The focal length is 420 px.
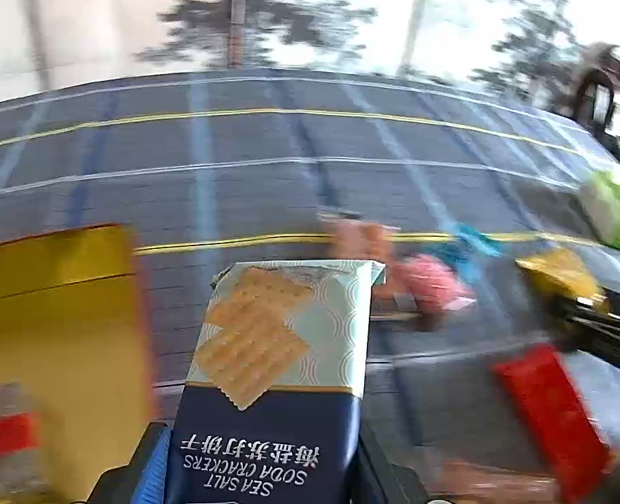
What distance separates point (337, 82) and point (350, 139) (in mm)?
172

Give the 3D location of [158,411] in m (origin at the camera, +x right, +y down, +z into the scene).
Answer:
(-0.080, 0.084, 0.200)

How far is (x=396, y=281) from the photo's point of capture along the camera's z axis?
0.272 metres

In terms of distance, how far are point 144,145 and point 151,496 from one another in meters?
0.371

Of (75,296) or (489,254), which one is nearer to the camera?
(75,296)

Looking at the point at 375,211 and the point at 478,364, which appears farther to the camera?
the point at 375,211

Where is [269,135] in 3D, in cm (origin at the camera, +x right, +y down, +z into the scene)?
(-3.9, -12.3, 42.5)

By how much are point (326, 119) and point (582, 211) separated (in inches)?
13.19

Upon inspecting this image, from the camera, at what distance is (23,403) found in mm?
155

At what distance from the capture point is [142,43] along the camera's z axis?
871 millimetres

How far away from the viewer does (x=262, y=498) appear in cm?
8.5

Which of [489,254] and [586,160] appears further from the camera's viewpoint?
[586,160]

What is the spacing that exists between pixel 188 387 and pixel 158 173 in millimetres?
287

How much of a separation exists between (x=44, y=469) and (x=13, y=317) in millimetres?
128

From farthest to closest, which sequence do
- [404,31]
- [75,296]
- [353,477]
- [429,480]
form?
[404,31] → [75,296] → [429,480] → [353,477]

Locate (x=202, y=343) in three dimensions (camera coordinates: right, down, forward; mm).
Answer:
(-32, 27, 118)

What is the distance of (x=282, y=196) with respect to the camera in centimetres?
34.8

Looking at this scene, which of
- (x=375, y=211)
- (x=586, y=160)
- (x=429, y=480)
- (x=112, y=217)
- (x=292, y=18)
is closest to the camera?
(x=429, y=480)

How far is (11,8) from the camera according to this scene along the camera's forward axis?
679mm

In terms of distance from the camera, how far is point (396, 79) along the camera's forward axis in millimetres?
623

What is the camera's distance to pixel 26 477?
13.1cm

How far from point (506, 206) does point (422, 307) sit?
21.2 cm

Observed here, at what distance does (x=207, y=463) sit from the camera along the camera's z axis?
93 millimetres
